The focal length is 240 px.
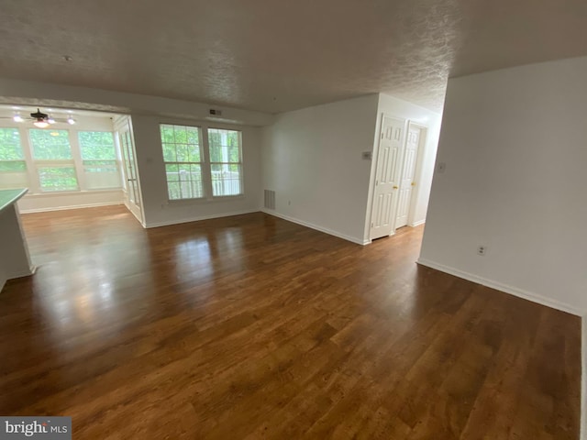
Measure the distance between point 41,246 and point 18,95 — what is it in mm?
2250

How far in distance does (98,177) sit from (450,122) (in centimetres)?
855

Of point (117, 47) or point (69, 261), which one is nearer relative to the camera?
point (117, 47)

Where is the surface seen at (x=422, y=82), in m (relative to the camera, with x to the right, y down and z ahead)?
(1.66, -1.77, 3.10)

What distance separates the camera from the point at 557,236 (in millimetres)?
2477

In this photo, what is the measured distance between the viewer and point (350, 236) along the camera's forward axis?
441 cm

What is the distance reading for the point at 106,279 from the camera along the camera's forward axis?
2.95 m

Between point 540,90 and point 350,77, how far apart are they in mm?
1898

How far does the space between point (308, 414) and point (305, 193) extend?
418cm

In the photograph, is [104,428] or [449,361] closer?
[104,428]

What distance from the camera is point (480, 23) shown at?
1.72 metres

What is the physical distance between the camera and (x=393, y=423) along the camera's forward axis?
4.58 ft

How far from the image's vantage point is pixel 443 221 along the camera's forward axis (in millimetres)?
3221

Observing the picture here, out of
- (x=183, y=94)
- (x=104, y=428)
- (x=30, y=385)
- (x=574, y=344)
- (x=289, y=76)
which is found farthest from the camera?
(x=183, y=94)

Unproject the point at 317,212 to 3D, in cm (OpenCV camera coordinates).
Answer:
(51, -16, 502)

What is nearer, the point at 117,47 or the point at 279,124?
the point at 117,47

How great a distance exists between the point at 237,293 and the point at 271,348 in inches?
35.6

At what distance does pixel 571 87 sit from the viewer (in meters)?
2.24

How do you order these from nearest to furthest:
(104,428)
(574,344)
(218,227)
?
(104,428) < (574,344) < (218,227)

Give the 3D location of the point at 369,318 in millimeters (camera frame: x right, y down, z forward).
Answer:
(724, 943, 2305)

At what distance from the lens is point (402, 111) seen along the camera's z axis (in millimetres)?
4074

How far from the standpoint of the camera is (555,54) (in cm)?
217

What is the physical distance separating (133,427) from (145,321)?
3.32 ft
